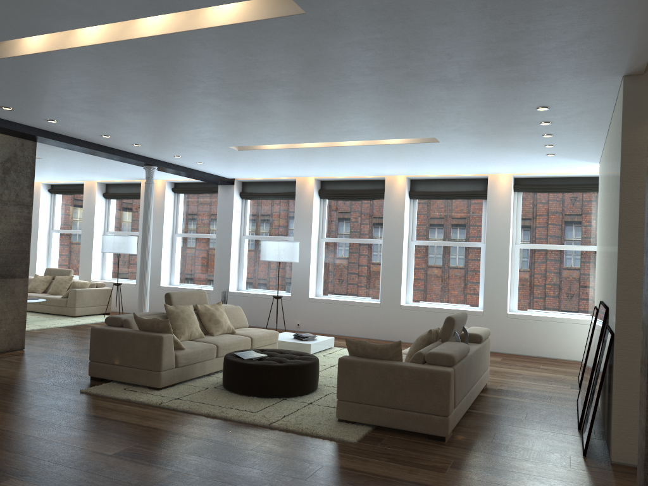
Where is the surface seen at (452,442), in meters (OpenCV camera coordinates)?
(1.06, 1.64, 4.63)

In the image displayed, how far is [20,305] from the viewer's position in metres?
7.71

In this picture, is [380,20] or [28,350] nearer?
[380,20]

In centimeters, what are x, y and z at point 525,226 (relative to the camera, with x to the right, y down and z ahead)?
(348, -29, 970)

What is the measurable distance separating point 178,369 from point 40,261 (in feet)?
32.0

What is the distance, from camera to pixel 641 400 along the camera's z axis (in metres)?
2.63

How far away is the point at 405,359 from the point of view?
5604mm

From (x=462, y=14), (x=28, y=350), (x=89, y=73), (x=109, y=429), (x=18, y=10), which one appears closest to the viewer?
(x=462, y=14)

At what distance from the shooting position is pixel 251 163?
947 cm

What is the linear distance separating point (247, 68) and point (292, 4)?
115 cm

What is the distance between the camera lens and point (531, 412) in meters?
5.67

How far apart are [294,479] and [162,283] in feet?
30.8

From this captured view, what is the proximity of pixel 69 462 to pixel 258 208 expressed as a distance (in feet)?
27.4

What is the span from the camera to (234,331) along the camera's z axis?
760 cm

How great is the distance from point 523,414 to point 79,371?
498cm

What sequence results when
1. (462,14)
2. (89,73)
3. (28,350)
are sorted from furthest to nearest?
(28,350), (89,73), (462,14)

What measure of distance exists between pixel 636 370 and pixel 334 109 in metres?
3.59

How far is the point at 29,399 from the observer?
532cm

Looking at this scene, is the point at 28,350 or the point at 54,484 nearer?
the point at 54,484

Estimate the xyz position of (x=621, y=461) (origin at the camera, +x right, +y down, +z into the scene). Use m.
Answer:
(2.27, 1.66, 4.28)

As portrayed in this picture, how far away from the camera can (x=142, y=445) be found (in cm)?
422

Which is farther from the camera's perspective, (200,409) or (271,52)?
(200,409)

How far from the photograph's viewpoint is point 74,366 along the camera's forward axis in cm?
685
